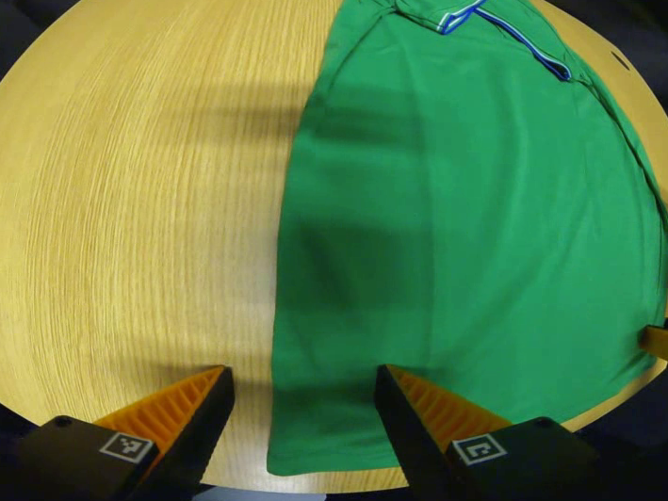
point (143, 415) camera distance: 7.9 cm.
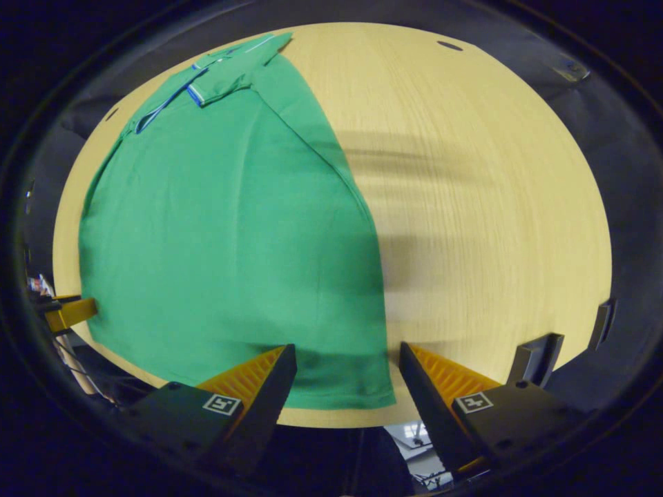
point (344, 348) camera distance: 12.3 cm.
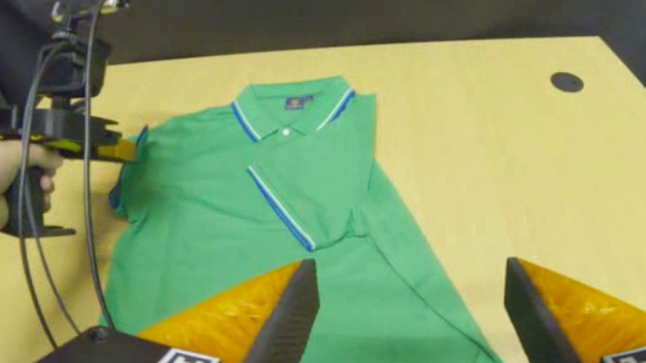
point (314, 344) camera distance: 33.6 cm.
